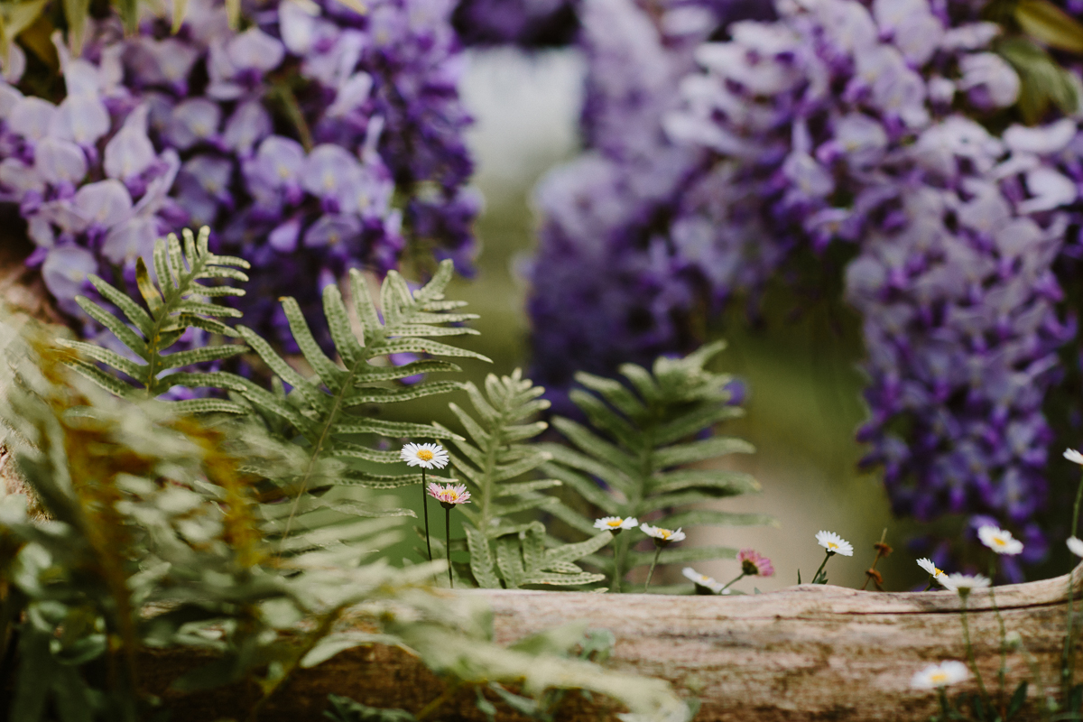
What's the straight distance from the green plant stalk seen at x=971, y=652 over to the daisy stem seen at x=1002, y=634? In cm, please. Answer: 1.4 cm
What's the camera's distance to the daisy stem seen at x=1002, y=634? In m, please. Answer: 0.325 m
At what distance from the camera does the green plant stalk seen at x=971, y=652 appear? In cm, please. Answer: 32.4 cm
